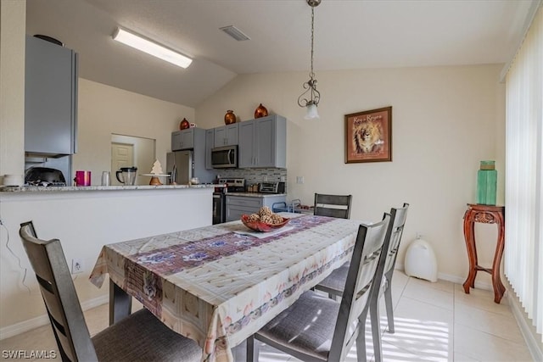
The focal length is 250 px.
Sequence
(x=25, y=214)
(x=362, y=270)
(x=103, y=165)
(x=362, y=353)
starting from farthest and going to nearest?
(x=103, y=165)
(x=25, y=214)
(x=362, y=353)
(x=362, y=270)

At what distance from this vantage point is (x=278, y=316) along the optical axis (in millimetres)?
1215

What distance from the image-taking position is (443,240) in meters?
2.82

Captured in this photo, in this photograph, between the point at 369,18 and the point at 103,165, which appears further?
the point at 103,165

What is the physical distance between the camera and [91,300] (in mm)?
2148

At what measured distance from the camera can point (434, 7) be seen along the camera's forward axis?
197cm

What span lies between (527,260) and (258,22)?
3.17m

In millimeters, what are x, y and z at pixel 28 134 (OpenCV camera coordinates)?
(-2296, -441, 2318)

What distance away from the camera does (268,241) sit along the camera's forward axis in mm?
1431

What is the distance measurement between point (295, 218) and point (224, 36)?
102 inches

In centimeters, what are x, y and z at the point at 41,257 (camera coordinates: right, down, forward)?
(-61, 20, 65)

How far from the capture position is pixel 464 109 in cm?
268

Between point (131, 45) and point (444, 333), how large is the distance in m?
4.73

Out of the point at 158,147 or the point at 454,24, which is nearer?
the point at 454,24

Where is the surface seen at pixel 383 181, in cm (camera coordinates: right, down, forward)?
(145, 1, 318)

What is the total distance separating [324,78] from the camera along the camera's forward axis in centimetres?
363

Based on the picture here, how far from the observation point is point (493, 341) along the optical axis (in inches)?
69.6

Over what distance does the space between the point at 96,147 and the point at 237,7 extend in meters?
3.40

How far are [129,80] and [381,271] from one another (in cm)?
485

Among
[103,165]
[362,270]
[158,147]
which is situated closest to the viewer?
[362,270]

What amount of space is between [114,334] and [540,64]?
9.12 feet

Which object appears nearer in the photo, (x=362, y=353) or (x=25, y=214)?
(x=362, y=353)

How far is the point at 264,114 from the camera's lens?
4188mm
